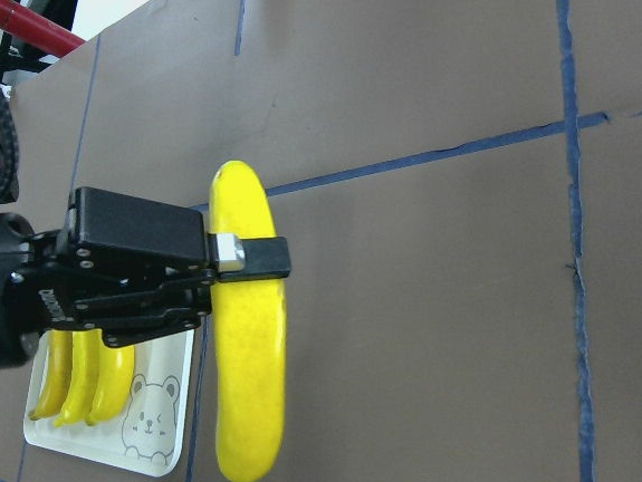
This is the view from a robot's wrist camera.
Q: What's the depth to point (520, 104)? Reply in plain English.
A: About 0.42 m.
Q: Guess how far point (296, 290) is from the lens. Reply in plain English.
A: Its depth is about 0.53 m.
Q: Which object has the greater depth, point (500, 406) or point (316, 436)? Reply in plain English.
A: Probably point (316, 436).
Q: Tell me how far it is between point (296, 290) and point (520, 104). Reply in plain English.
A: Somewhere around 0.27 m.
